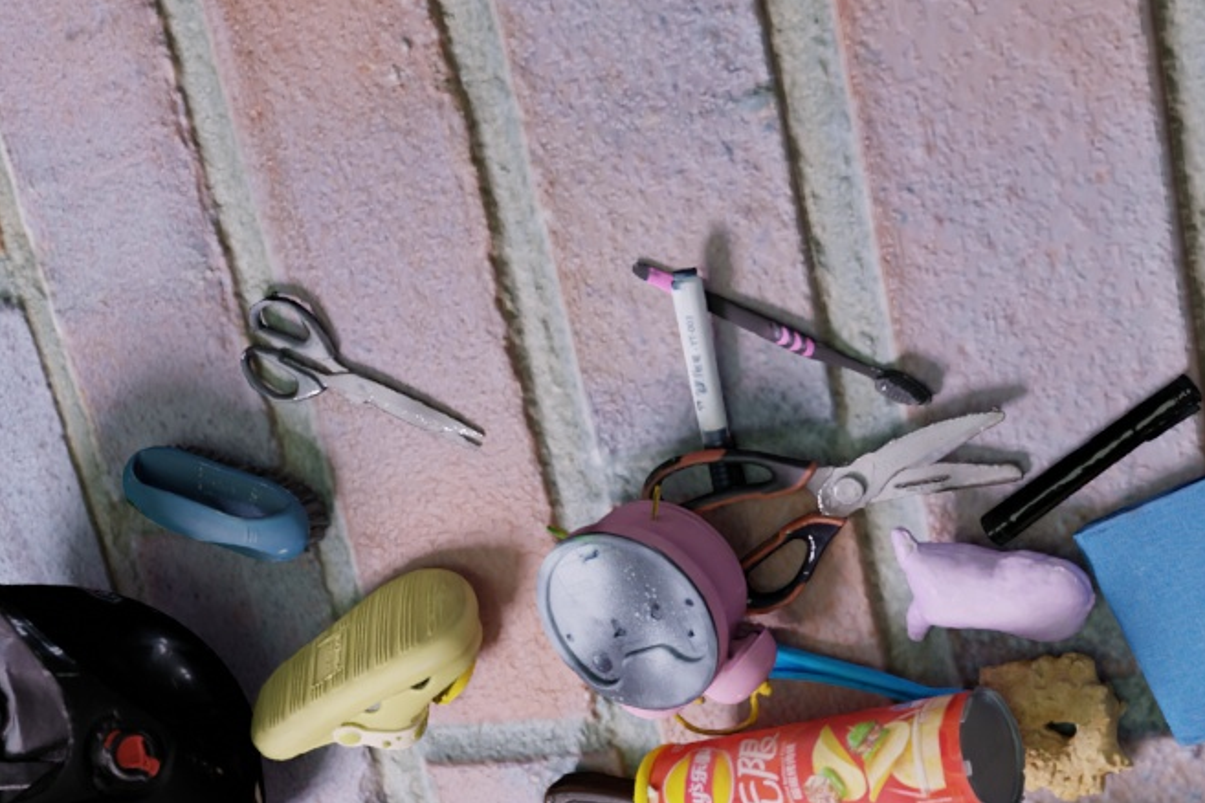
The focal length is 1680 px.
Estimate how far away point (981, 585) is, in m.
0.891
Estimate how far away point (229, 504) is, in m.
1.069
